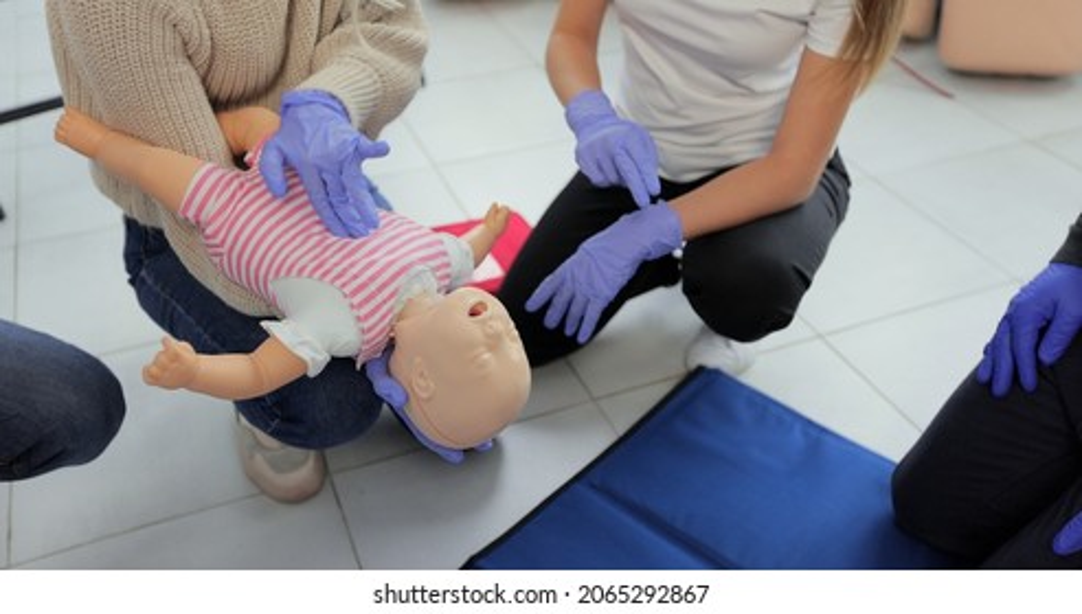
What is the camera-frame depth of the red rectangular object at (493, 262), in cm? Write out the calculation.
Edges: (434, 228), (532, 228)
Real size parallel to the image plane ≈ 19.5 cm
Apparent size = 532 - 434 = 98 px
Focal length ≈ 930 px
Distance = focal length × real size / apparent size = 930 × 19.5 / 98 = 185.1 cm
